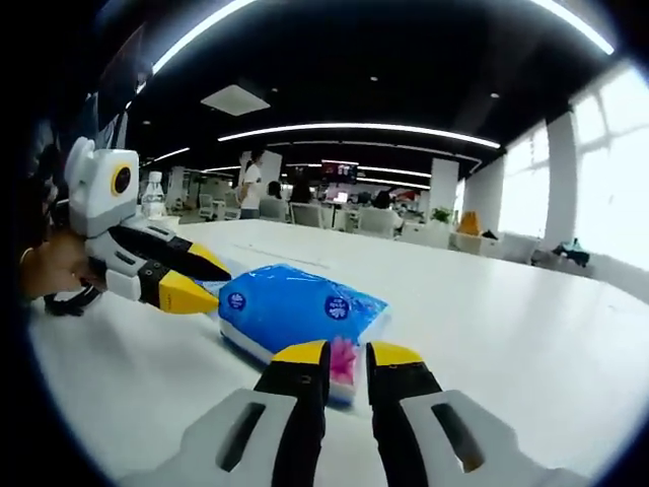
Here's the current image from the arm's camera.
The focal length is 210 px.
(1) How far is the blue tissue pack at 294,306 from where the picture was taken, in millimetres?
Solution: Roughly 146 millimetres
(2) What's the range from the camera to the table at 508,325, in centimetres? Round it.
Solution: Roughly 24 centimetres
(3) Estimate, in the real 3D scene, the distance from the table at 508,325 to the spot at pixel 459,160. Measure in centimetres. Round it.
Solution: Roughly 611 centimetres
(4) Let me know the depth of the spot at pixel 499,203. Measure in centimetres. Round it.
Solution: Roughly 381 centimetres
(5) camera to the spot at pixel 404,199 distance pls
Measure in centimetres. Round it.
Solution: Roughly 523 centimetres
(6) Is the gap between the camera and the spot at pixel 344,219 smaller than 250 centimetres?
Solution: No
